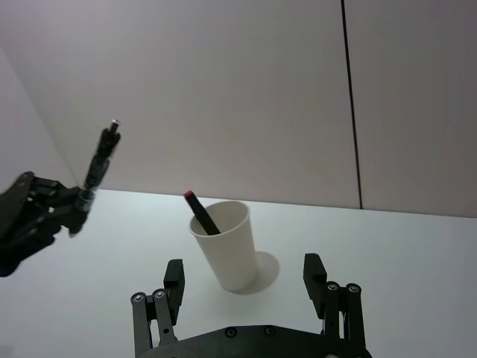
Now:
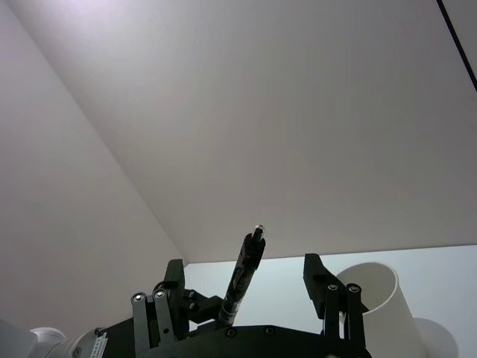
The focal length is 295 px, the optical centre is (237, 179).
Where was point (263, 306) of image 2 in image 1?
[143, 231]
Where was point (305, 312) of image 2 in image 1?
[178, 240]
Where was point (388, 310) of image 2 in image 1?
[234, 236]
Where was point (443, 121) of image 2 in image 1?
[322, 101]
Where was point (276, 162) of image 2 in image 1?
[183, 102]
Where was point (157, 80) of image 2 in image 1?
out of view
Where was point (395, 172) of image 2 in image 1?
[279, 135]
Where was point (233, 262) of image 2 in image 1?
[125, 191]
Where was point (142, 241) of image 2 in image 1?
[27, 151]
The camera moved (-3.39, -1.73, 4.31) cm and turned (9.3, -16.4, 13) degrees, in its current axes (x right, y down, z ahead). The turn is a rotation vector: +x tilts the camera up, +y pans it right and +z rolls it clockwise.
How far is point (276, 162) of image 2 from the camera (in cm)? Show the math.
Match in image 1: (183, 102)
Lens distortion: small
With the camera's turn undone = (183, 102) rotated by (-9.3, 16.4, -13) degrees = (258, 156)
Shift in x = 258 − 276 = -18 px
Pixels from centre = 258 − 237 = 21 px
Depth = (focal length × move right − pixels from centre × move ahead) ÷ shift = (295 × (-3.39) − 21 × 4.31) ÷ (-18) = (-1000.05 − 90.51) ÷ (-18) = -1090.56 ÷ (-18) = 60.6 cm
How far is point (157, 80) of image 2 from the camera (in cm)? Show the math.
Match in image 1: out of view, so can't triangulate
Estimated depth ≈ 65.8 cm
